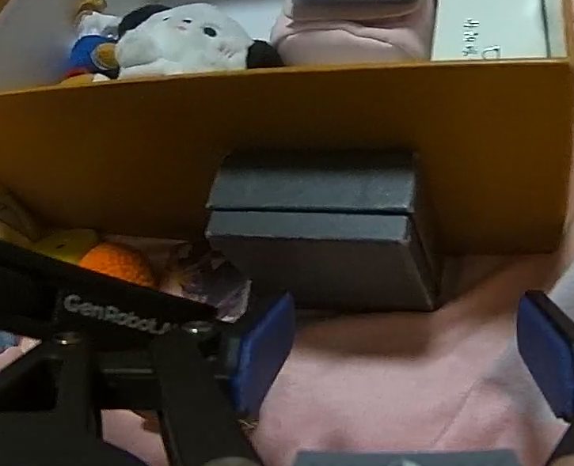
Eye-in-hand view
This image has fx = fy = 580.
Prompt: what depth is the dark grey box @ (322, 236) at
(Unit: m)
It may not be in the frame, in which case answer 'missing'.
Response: It's 0.188 m away.

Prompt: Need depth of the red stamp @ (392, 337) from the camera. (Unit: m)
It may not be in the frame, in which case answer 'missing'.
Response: missing

